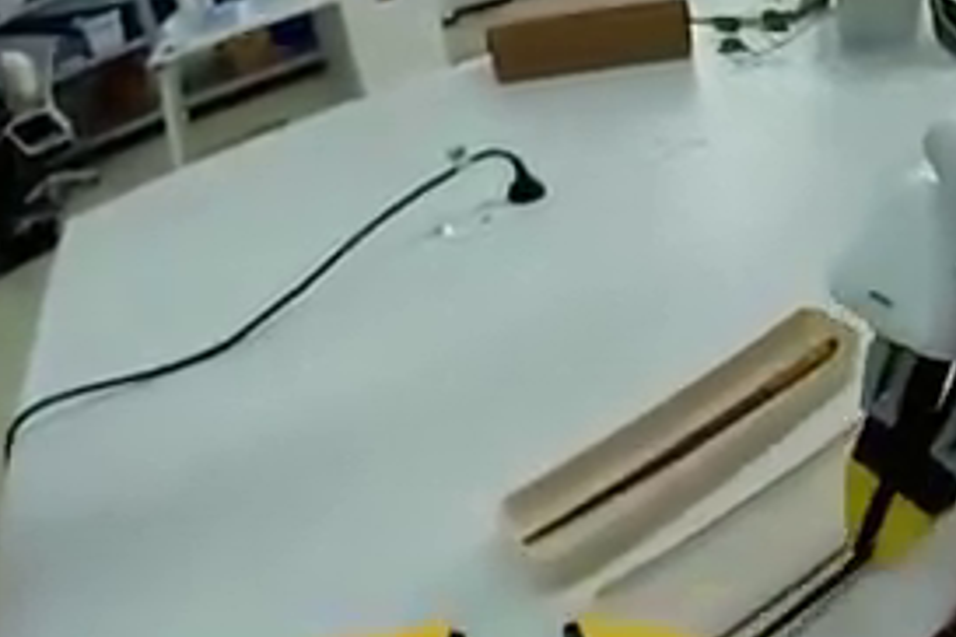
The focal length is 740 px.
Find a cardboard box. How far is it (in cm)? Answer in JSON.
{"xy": [551, 33], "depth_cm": 104.6}
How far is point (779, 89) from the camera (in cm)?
87.6
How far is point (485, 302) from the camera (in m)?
0.579
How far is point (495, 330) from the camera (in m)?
0.543
